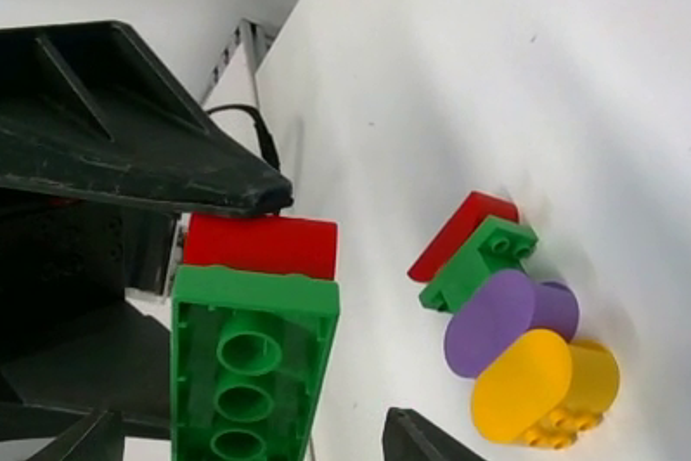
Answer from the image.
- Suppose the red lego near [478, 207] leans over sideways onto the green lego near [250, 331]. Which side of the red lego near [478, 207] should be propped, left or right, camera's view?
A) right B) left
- B)
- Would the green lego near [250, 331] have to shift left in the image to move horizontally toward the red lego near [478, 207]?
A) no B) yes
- A)
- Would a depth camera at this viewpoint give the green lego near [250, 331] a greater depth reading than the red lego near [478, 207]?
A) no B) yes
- A)
